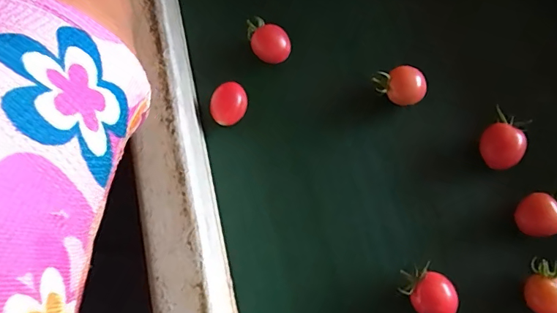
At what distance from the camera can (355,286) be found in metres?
0.29

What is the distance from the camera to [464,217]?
11.61 inches

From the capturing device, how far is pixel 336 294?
0.29 meters

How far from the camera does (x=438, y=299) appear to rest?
0.26 meters

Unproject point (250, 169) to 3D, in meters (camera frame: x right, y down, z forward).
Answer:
(-0.019, 0.009, 0.319)

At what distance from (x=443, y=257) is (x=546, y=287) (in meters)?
0.06

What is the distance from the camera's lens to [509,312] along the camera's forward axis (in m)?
0.28

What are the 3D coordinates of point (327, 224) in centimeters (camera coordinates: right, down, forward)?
(3.3, 4.5, 30.1)

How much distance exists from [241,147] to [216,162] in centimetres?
2.0

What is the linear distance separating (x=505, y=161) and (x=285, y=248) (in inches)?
6.00

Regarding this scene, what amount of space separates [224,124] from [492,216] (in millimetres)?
190

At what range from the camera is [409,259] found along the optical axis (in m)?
0.29

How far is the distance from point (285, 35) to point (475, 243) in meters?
0.19

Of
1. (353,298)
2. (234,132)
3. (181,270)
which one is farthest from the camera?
(234,132)

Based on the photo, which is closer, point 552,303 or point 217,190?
point 552,303

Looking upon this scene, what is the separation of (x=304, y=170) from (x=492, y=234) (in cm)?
13.1

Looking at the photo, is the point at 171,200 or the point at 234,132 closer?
the point at 171,200

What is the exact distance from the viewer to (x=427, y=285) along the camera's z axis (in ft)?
0.85

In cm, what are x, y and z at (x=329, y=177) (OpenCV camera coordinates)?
(3.5, 1.4, 31.1)

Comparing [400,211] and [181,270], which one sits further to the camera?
[400,211]

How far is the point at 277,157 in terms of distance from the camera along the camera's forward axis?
0.32 metres

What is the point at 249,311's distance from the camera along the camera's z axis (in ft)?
0.95

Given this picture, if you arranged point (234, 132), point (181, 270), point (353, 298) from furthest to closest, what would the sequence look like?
point (234, 132)
point (353, 298)
point (181, 270)
